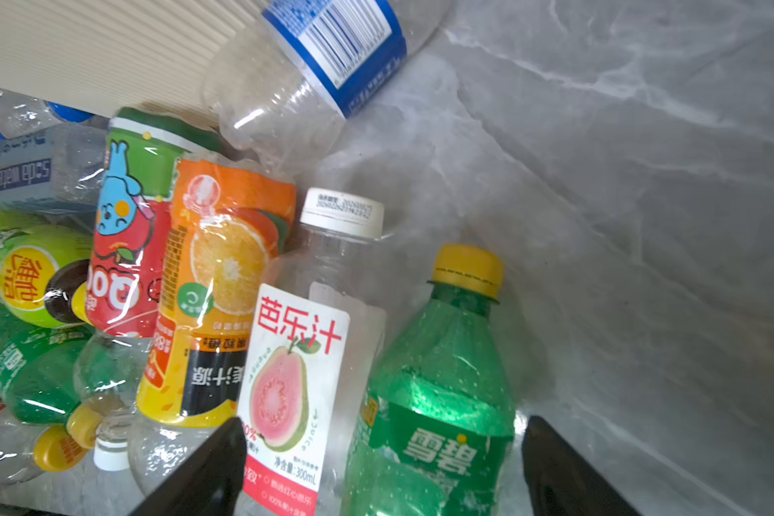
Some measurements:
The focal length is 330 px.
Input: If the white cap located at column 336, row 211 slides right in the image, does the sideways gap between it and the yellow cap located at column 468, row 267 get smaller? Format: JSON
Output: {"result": "yes"}
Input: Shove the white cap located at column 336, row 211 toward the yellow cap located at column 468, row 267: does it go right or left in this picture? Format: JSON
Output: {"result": "right"}
